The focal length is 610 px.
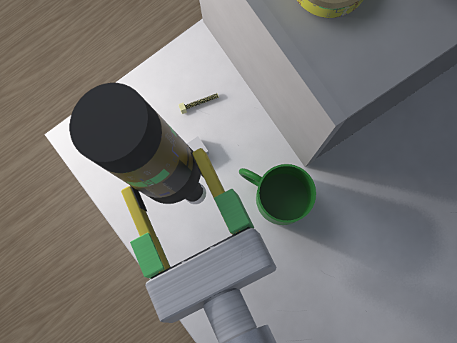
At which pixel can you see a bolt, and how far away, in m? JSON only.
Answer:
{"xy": [205, 99], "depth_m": 0.989}

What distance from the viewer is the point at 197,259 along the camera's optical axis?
2.084 feet

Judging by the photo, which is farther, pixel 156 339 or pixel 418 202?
pixel 156 339

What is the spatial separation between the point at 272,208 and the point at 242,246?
34.8 centimetres

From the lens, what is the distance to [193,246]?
0.971m

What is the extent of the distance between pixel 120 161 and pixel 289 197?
0.470 meters

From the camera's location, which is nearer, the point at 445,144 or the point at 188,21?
the point at 445,144

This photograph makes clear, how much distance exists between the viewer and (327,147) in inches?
38.19

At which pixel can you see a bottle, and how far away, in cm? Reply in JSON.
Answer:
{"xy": [135, 144], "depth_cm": 54.2}

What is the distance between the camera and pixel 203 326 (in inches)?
37.59

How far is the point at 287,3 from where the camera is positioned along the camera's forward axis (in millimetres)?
671

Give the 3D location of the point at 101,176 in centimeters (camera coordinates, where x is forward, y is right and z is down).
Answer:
(98.9, -20.6, 0.9)

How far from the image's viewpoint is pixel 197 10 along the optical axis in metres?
1.758

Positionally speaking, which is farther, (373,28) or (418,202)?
(418,202)

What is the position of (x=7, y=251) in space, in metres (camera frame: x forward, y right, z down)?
(1.685, -0.609, 0.221)

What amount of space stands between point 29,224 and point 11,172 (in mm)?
155

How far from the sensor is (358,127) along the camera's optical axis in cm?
97.3

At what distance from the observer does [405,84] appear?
0.979 m

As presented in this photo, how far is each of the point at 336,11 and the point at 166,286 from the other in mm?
339
